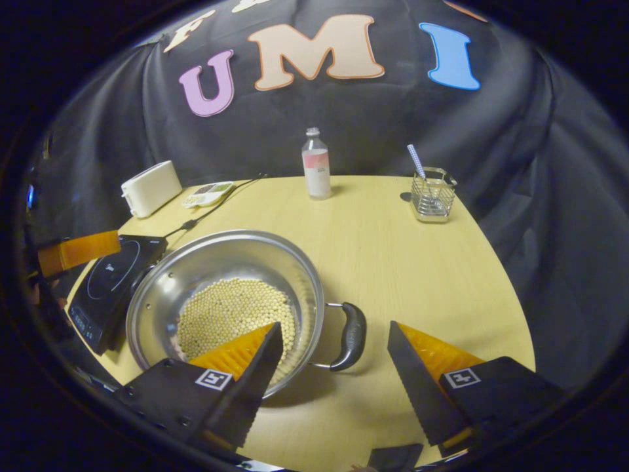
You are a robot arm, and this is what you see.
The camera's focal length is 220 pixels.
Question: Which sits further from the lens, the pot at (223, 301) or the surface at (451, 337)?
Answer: pot at (223, 301)

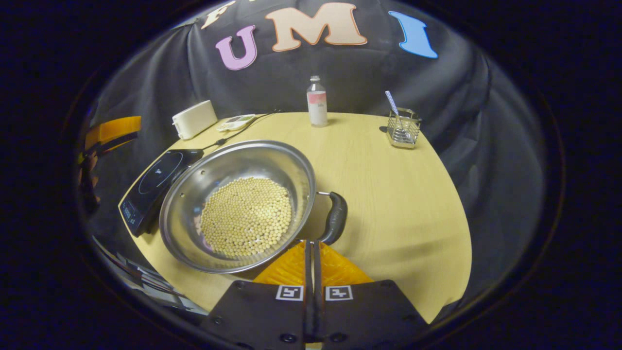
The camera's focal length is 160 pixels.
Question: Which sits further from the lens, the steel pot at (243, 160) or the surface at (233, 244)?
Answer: steel pot at (243, 160)

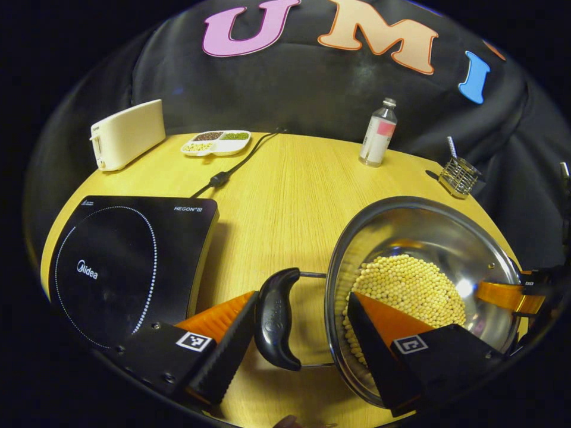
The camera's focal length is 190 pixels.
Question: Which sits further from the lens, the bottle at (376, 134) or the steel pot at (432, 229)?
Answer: bottle

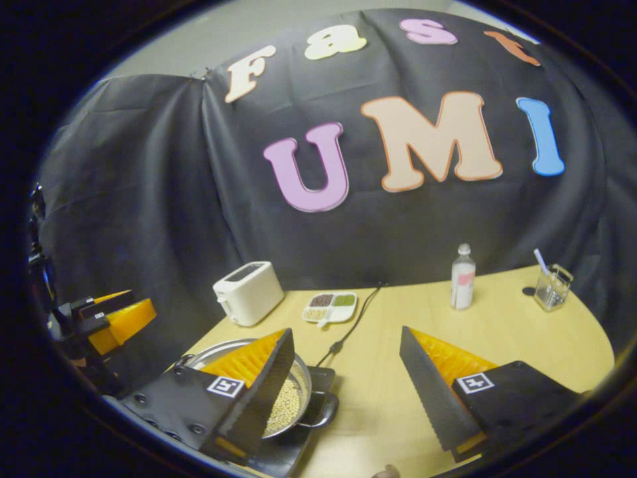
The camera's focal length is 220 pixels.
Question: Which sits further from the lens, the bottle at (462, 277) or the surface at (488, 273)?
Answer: surface at (488, 273)

